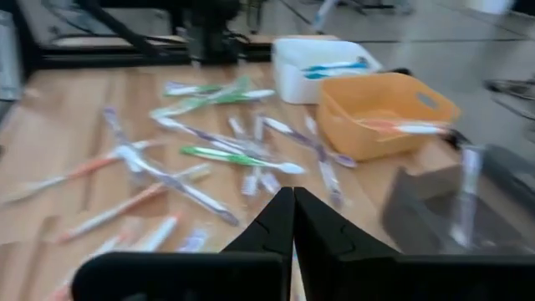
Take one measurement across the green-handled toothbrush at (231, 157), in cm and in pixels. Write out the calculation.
Real size ≈ 18.7 cm
Endpoints: (180, 148), (304, 170)
Apparent size = √((304 − 180)² + (170 − 148)²) = 126 px
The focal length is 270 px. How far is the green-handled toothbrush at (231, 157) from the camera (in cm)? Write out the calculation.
Distance from the camera = focal length × real size / apparent size = 270 × 18.7 / 126 = 40.1 cm
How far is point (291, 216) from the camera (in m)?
0.079
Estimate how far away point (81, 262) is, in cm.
27.2
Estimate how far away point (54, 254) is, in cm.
27.5
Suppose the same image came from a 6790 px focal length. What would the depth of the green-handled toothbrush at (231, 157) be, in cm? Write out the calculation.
Distance from the camera = focal length × real size / apparent size = 6790 × 18.7 / 126 = 1007.7 cm
